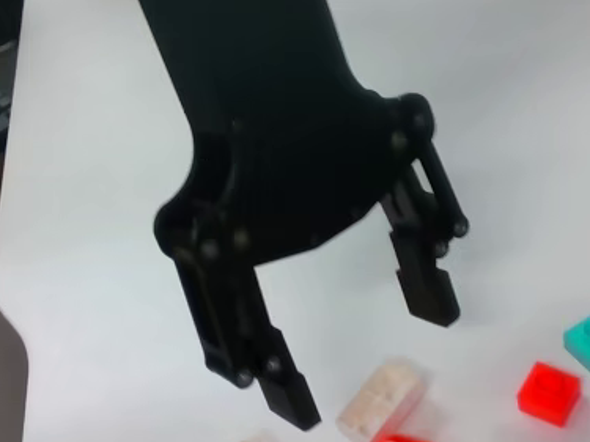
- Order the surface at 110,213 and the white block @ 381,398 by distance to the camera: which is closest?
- The white block @ 381,398.
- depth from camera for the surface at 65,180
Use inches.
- 19.1 inches.
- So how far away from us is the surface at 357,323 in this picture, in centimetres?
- 37.4 centimetres.
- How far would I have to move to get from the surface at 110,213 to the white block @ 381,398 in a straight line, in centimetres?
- 17.8 centimetres.
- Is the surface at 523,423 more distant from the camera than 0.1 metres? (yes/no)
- Yes.
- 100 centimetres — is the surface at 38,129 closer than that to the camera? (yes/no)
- Yes.
